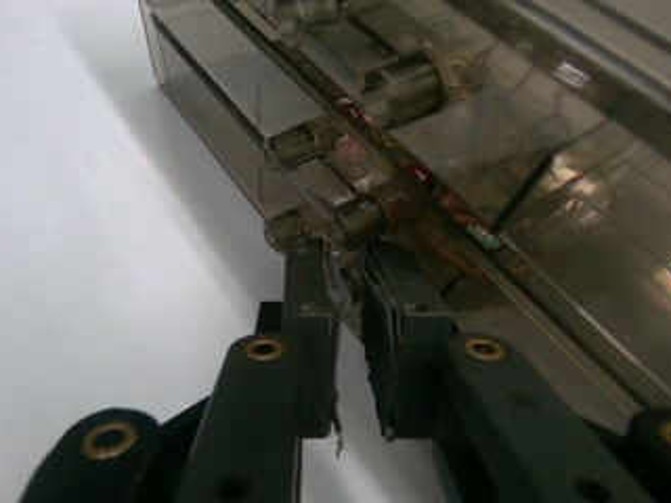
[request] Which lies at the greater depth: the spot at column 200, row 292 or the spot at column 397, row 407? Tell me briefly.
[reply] The spot at column 200, row 292, I'd say.
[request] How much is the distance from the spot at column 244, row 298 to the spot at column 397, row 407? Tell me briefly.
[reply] ~8.0 centimetres
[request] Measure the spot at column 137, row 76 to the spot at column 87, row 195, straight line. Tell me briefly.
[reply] Looks like 6.7 centimetres.
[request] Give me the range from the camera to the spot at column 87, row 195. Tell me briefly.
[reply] 16.0 centimetres.
